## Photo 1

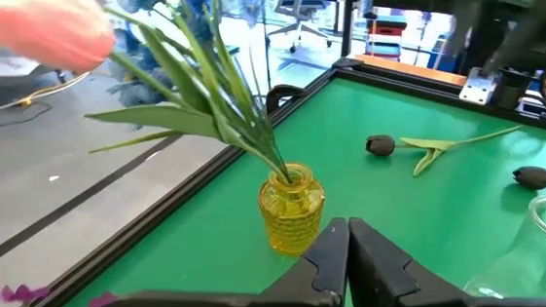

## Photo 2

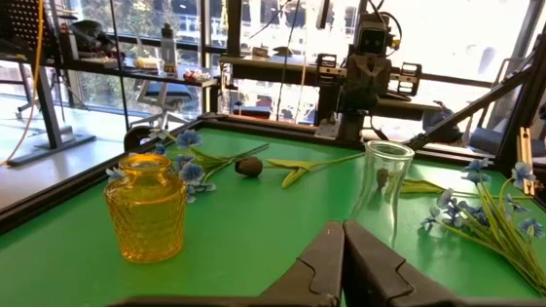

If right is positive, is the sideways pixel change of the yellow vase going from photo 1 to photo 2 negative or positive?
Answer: Negative.
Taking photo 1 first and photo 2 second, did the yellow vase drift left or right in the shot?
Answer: Left.
